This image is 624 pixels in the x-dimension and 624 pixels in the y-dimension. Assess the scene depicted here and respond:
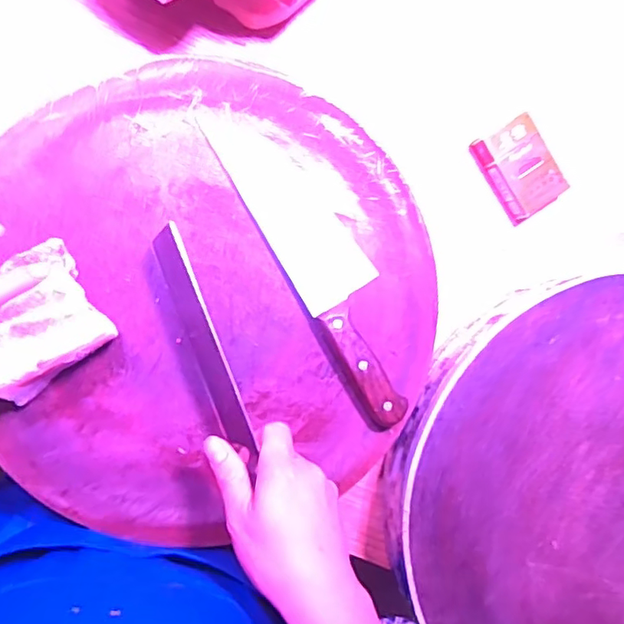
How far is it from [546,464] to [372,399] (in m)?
0.161

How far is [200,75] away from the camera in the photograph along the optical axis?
1.505ft

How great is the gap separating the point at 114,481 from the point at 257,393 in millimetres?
134

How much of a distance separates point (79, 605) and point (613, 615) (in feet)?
1.433

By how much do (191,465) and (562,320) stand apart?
333mm

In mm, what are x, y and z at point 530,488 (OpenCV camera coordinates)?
(184, 149, 470)

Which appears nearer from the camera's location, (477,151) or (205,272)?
(205,272)

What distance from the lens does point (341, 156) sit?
0.480 meters

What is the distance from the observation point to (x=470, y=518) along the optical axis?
45.4 cm

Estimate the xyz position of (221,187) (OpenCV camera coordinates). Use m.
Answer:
(-0.075, -0.104, 0.464)

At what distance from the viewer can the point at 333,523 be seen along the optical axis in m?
0.372

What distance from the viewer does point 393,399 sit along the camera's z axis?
1.523ft

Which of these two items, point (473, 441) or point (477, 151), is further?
point (477, 151)

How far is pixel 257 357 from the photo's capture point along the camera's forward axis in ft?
1.550

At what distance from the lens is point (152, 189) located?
457 mm

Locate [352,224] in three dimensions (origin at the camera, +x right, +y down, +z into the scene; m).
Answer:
(0.035, -0.076, 0.483)

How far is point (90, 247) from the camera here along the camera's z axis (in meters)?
0.451

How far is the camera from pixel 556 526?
48.1 centimetres

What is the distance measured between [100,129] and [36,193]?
72 millimetres

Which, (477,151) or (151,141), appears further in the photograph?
(477,151)
